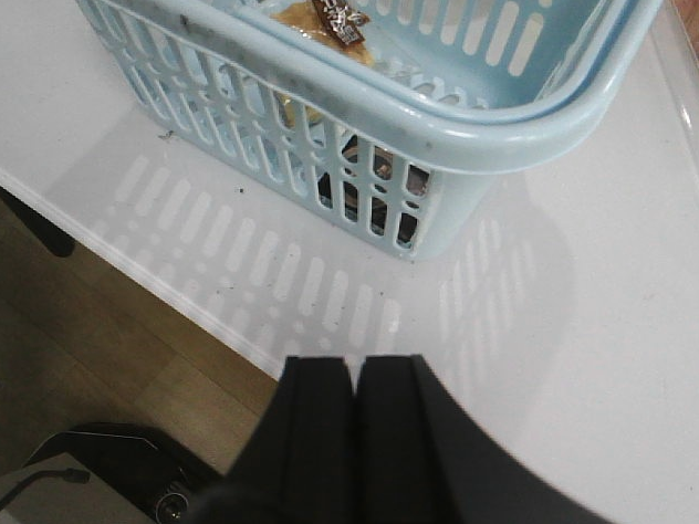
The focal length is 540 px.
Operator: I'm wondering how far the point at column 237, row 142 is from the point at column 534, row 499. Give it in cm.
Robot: around 30.9 cm
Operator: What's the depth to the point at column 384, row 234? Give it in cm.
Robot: around 34.3 cm
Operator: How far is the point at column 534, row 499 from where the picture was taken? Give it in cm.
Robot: around 7.0 cm
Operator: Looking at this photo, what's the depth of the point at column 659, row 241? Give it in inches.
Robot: around 15.3 in
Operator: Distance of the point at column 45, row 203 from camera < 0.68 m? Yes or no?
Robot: yes
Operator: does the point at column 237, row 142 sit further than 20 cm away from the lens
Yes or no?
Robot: yes
